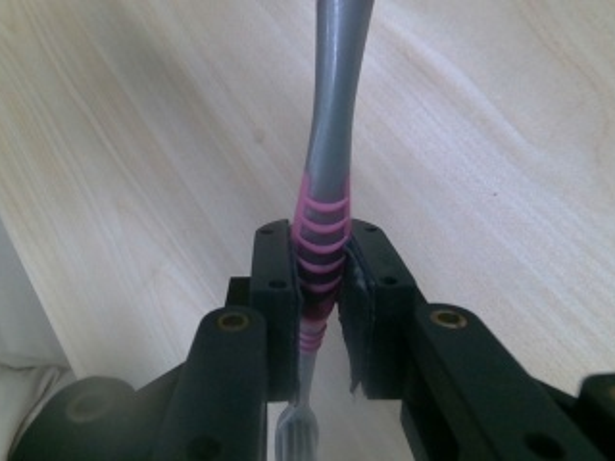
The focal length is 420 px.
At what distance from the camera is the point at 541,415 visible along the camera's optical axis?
0.05 metres

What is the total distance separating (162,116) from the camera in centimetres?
20.6

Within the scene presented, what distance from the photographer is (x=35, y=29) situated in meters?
0.23

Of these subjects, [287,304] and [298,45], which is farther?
[298,45]

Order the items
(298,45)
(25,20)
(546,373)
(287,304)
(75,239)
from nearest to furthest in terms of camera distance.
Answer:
(287,304)
(546,373)
(298,45)
(75,239)
(25,20)

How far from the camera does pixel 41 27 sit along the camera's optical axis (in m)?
0.23

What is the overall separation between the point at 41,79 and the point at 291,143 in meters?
0.16

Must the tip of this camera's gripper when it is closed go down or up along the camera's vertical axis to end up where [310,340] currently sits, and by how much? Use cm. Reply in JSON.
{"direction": "down", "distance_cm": 2.2}

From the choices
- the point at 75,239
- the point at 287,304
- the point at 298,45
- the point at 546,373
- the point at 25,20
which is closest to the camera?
the point at 287,304

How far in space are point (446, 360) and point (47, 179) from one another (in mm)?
236

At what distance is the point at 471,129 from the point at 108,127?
177 millimetres

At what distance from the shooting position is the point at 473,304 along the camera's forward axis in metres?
0.16

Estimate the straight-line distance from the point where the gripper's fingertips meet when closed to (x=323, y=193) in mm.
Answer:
43

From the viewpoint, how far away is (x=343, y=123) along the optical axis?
0.07 meters

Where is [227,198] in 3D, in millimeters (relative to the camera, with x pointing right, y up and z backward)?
(-38, 15, -194)

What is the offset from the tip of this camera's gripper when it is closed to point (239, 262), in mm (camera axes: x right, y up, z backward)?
(-32, -8, -77)

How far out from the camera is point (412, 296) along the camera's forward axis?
75 millimetres

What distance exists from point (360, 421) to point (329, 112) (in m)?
0.14

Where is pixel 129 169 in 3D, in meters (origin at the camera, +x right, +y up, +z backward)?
(-0.092, 0.031, -0.209)

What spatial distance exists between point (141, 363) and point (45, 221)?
0.10m

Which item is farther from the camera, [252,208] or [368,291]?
[252,208]

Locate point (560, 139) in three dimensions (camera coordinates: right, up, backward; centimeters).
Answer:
(9.3, 3.4, -16.0)

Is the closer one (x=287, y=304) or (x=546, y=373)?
(x=287, y=304)

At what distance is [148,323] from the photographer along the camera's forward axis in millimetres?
200

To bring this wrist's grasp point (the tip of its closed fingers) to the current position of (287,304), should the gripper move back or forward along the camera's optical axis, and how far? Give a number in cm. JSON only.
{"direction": "back", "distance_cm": 3.9}

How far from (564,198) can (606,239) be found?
1.9 centimetres

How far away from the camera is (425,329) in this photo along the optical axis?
0.223 feet
